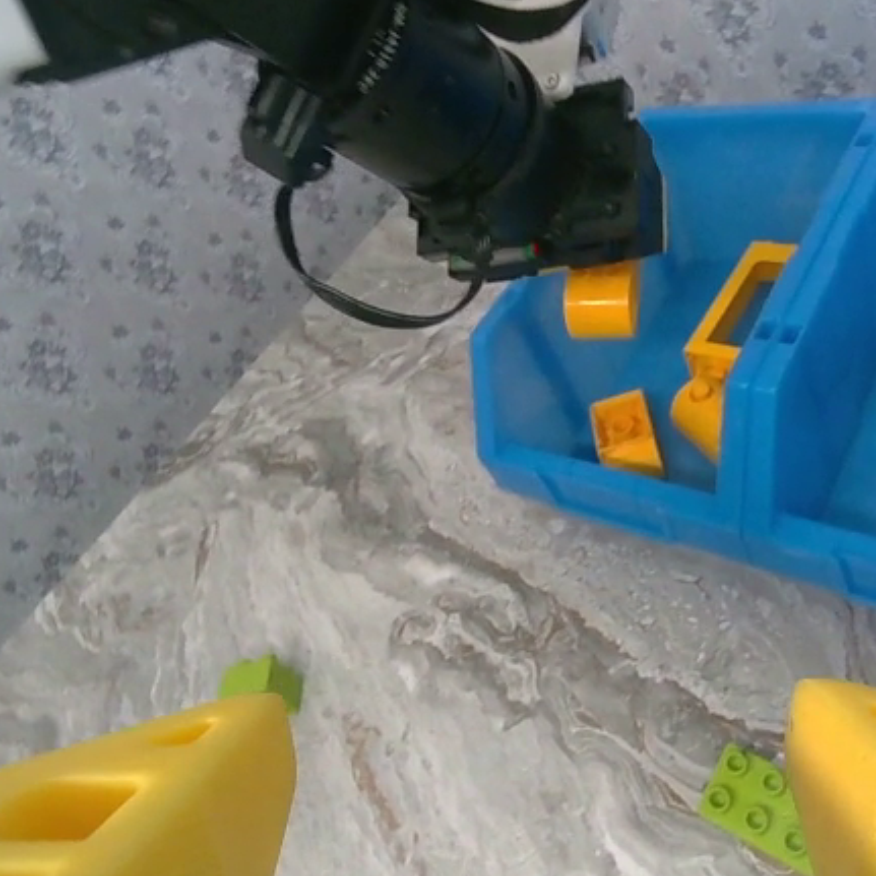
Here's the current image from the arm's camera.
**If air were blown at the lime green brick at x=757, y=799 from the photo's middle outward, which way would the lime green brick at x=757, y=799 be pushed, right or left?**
right

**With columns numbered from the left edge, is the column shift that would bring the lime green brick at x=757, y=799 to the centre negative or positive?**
negative

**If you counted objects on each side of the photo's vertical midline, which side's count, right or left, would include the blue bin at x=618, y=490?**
right

